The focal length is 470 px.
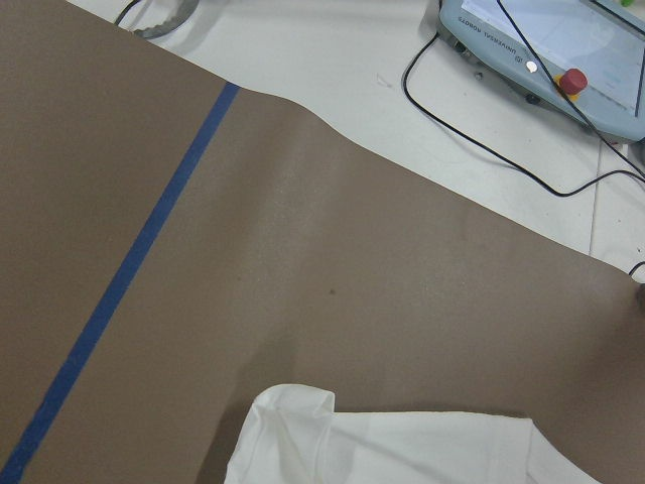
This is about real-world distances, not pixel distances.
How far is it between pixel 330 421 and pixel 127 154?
208 mm

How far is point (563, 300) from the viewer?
36.1 cm

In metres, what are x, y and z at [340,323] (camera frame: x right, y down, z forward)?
(0.011, 0.051, 0.302)

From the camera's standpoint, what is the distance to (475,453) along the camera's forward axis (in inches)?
11.70

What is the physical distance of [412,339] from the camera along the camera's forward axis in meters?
0.313

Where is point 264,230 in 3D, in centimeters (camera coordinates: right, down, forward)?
(-3.8, -0.9, 30.9)

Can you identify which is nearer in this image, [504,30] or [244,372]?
[244,372]

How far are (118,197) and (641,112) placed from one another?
2.035 ft

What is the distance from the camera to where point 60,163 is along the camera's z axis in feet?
0.934

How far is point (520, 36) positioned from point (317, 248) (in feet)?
1.414

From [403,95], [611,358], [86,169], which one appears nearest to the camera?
[86,169]

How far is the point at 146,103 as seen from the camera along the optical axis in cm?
31.5

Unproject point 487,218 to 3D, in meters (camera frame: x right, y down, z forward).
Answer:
(0.128, -0.021, 0.366)

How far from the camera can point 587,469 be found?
0.318 meters

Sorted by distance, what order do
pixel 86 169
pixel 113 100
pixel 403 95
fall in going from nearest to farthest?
pixel 86 169
pixel 113 100
pixel 403 95

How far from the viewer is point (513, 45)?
1.828 ft

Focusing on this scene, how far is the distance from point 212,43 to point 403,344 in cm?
35.4

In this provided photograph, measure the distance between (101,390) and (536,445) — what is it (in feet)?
0.895

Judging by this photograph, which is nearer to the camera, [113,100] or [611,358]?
[113,100]

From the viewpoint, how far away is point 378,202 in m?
0.342

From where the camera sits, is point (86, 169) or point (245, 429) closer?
point (245, 429)

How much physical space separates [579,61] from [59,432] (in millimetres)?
660

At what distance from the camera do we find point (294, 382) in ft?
0.923
